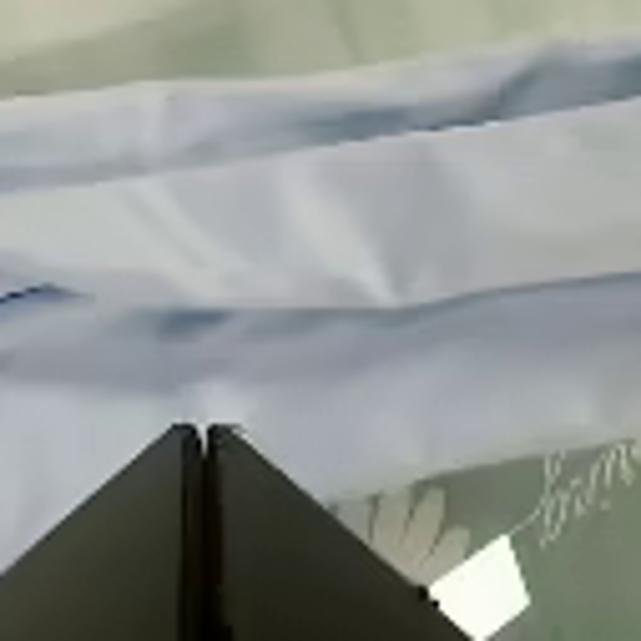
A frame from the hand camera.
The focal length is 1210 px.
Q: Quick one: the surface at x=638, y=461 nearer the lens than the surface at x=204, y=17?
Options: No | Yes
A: No
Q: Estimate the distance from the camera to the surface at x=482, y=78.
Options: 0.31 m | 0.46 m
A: 0.46 m
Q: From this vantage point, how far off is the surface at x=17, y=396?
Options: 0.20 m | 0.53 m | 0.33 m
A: 0.33 m
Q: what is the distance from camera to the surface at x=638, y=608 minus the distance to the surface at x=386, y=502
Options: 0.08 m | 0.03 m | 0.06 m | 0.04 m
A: 0.08 m
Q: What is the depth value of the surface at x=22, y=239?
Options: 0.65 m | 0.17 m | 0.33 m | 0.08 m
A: 0.33 m
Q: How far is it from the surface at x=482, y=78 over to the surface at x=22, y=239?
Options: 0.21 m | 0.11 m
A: 0.21 m
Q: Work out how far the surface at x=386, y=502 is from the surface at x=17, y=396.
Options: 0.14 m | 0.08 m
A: 0.14 m
